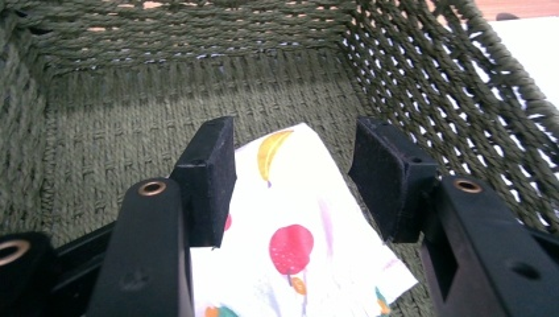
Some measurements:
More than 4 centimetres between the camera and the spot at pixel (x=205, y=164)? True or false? True
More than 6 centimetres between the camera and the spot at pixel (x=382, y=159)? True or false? True
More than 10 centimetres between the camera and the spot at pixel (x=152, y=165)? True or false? True
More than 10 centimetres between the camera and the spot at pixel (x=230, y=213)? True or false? True
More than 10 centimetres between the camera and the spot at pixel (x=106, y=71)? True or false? True
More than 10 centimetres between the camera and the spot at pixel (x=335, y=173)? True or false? True
